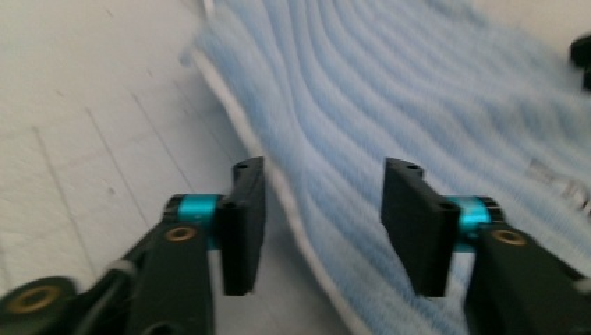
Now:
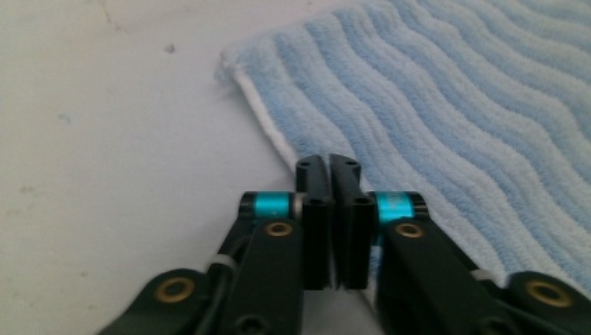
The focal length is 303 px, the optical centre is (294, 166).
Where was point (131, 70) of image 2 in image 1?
out of view
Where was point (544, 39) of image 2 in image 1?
out of view
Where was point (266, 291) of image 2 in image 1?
on the gripper
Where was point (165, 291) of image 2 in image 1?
on the gripper
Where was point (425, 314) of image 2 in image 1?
on the gripper
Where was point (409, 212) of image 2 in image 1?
on the gripper
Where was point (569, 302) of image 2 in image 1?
on the gripper
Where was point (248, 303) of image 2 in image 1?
on the gripper
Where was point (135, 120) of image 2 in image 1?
out of view
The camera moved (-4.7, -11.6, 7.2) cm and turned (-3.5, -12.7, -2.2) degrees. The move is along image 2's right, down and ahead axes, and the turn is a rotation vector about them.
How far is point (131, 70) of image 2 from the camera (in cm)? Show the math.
Match in image 1: out of view, so can't triangulate
Estimated depth ≈ 14.7 cm
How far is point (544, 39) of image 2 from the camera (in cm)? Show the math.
Match in image 1: out of view, so can't triangulate
Estimated depth ≈ 16.4 cm
